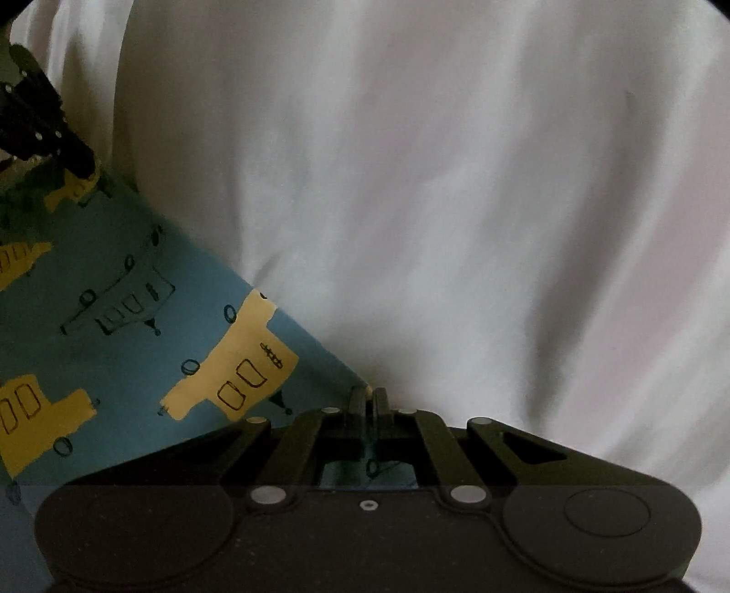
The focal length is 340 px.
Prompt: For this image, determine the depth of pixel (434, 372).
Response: 18.1 centimetres

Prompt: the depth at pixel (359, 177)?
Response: 13.7 centimetres

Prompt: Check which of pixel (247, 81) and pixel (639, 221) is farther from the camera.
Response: pixel (247, 81)

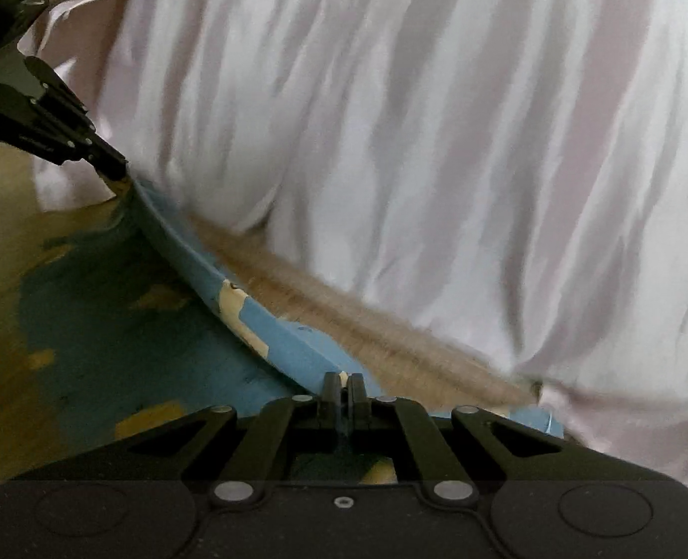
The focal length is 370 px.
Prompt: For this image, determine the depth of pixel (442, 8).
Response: 28.7 centimetres

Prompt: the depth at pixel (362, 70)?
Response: 33.8 centimetres

